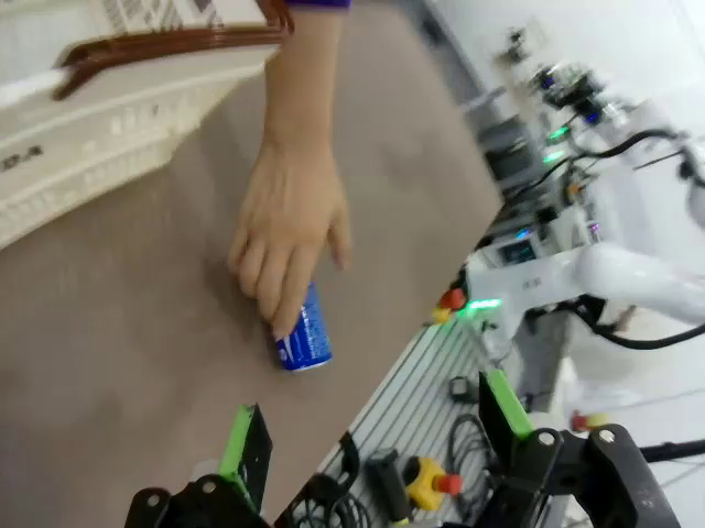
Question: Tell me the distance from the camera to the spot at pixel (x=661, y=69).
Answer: About 83.5in.

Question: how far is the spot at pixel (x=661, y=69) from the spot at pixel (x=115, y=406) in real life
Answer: About 142.1in.

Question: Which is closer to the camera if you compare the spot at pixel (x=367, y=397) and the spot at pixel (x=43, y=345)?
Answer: The spot at pixel (x=43, y=345).

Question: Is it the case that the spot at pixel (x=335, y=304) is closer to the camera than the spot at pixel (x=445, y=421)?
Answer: Yep.

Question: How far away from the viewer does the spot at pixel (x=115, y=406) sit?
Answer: About 10.5in.

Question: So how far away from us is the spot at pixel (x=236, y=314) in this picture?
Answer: About 14.6in.

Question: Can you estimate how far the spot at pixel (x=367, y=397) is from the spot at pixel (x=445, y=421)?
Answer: About 14.9in.

